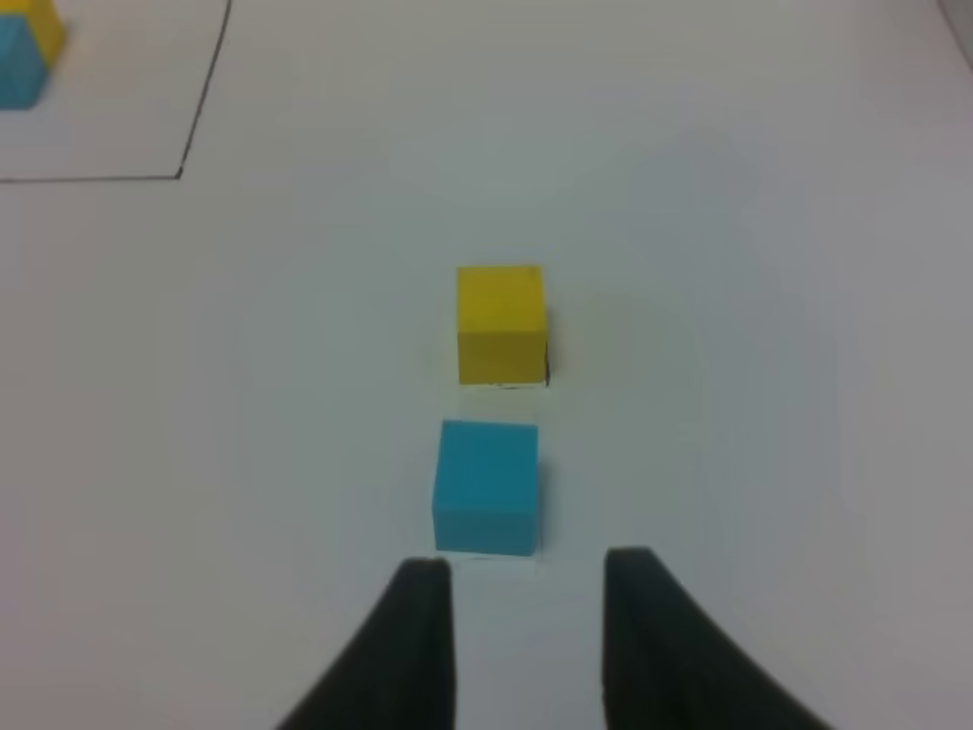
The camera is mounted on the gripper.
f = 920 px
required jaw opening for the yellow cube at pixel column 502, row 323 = 4.0 cm
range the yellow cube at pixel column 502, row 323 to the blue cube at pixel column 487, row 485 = 8.4 cm
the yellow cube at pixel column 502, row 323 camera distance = 41.8 cm
